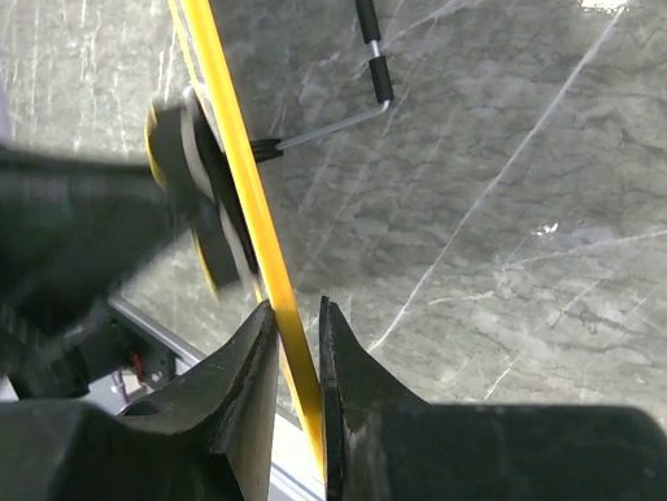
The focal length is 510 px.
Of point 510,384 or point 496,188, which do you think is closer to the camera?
point 496,188

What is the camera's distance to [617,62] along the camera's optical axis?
0.238 meters

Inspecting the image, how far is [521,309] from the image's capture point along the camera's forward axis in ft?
0.990

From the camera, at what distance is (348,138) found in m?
0.341

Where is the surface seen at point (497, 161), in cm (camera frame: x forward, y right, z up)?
(28.5, 9.1, 4.9)

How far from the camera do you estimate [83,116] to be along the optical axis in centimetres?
54.6

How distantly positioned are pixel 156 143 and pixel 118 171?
21mm

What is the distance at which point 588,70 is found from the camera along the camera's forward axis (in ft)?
0.806

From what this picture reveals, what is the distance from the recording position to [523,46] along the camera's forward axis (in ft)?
0.852

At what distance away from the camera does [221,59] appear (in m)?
0.126

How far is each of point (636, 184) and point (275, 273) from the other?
0.201 meters

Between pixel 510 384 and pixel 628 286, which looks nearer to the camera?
pixel 628 286

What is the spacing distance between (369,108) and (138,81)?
0.257m

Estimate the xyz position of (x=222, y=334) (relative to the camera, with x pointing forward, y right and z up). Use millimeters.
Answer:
(502, -110, -83)

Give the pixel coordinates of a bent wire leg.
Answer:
(375,61)

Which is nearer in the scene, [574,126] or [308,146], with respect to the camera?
[574,126]

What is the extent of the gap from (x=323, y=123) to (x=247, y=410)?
0.291 meters

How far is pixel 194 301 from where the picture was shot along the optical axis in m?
0.516
